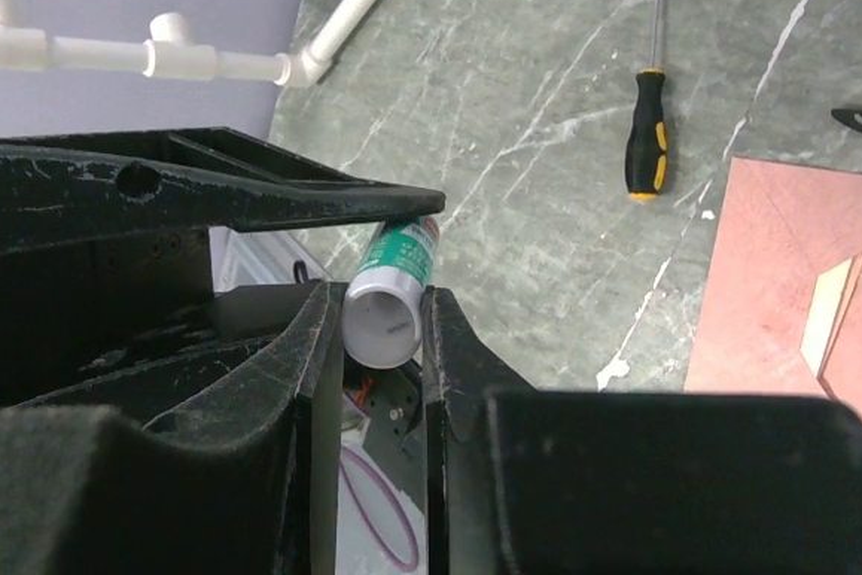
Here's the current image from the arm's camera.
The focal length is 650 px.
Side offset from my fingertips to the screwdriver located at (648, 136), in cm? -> 15.4 cm right
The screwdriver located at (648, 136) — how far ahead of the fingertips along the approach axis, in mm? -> Approx. 225 mm
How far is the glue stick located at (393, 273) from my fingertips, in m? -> Approx. 0.008 m
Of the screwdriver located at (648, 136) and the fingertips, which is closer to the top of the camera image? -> The screwdriver located at (648, 136)
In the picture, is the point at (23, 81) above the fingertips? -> Yes
